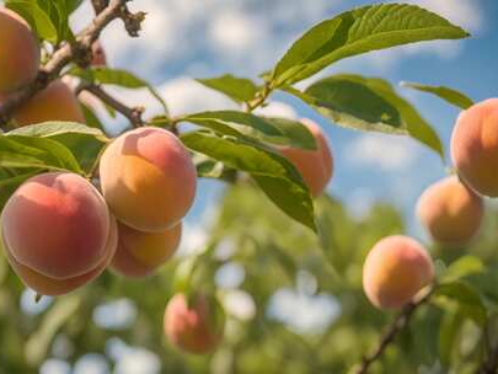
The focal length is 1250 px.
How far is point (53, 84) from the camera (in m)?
0.852
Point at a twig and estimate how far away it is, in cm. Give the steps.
Location: (114, 103)
Opposite edges: (83, 84), (143, 121)
Size in the image = sqrt((143 - 83)**2 + (121 - 84)**2) = 70 px
Physical size ~ 4.7 cm
Distance from the camera = focal length * physical size / size in the image = 1250 * 4.7 / 70 = 83.9 cm
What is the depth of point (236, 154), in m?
0.763
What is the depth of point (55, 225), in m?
0.727
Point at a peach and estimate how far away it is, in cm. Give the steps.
Location: (68, 283)
Opposite edges: (23, 282), (113, 255)
Size in the image = sqrt((113 - 23)**2 + (282 - 255)**2) = 94 px
Physical size ~ 5.8 cm
Distance from the camera = focal length * physical size / size in the image = 1250 * 5.8 / 94 = 77.1 cm
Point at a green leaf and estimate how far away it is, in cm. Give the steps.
Location: (368, 107)
Opposite edges: (284, 89), (440, 140)
Size in the image = sqrt((440 - 284)**2 + (140 - 89)**2) = 164 px
Physical size ~ 11.2 cm
Distance from the camera = focal length * physical size / size in the image = 1250 * 11.2 / 164 = 85.4 cm
